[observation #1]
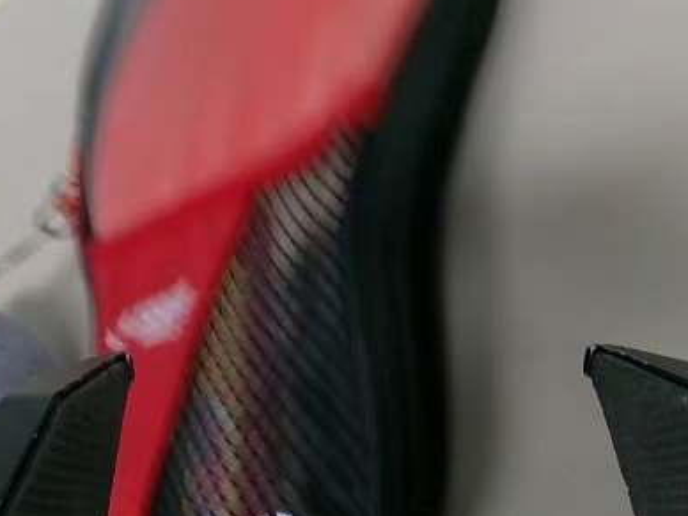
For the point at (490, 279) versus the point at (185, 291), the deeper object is the point at (185, 291).
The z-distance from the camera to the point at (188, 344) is 173mm.
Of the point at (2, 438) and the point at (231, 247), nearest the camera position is the point at (2, 438).
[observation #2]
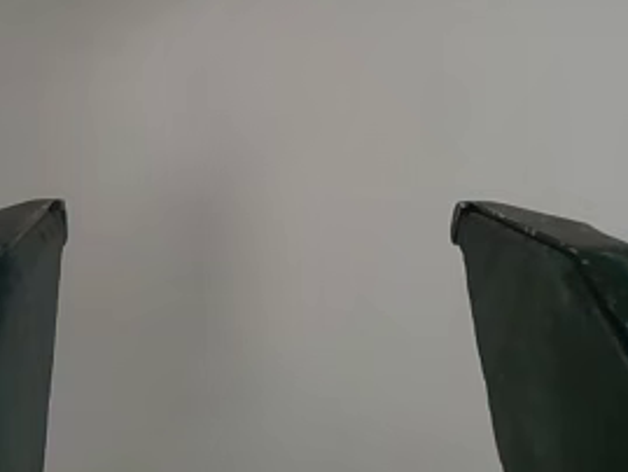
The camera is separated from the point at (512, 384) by 94mm.
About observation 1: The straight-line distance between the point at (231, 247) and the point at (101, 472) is 97mm.
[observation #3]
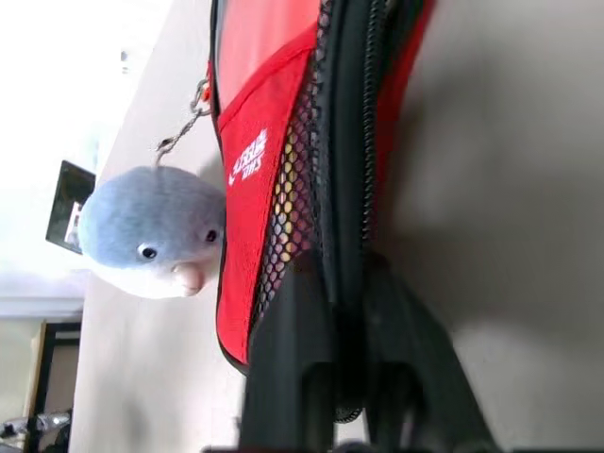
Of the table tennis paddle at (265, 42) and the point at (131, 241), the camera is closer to the table tennis paddle at (265, 42).
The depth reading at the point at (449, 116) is 110mm.
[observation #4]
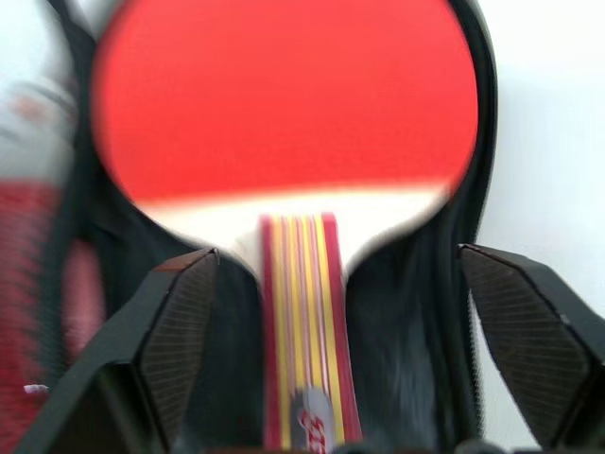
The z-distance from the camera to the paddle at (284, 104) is 160mm.
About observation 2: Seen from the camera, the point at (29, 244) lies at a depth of 82mm.
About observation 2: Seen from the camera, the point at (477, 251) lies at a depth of 105mm.
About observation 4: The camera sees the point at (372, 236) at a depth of 143mm.
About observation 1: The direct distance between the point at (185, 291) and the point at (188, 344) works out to 16mm.
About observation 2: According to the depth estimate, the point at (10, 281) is 74mm from the camera.
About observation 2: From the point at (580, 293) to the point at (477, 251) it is 26mm.
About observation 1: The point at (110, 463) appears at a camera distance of 91mm.
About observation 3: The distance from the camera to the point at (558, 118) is 86mm.
